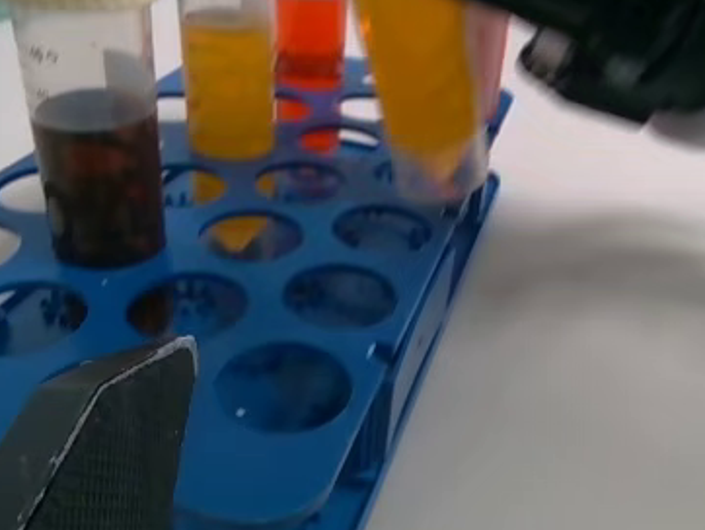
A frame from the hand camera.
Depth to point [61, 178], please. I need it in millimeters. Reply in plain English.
184 mm, roughly.
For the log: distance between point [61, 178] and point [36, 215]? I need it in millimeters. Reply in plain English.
35 mm
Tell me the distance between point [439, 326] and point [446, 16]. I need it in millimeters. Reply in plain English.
99 mm
